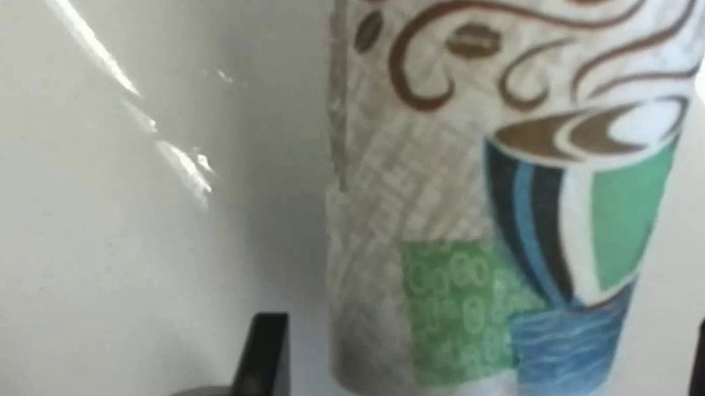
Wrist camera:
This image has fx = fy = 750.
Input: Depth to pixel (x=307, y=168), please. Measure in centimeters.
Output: 19.4 centimeters.
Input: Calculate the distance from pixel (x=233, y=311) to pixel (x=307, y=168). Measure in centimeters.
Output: approx 4.1 centimeters
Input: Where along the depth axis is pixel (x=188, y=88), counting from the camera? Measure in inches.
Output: I'd estimate 7.6 inches.
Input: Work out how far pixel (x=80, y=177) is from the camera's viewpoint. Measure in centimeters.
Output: I'd estimate 18.9 centimeters.
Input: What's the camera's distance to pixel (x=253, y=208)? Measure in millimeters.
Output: It's 192 millimeters away.
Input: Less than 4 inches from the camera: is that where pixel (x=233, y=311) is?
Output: no
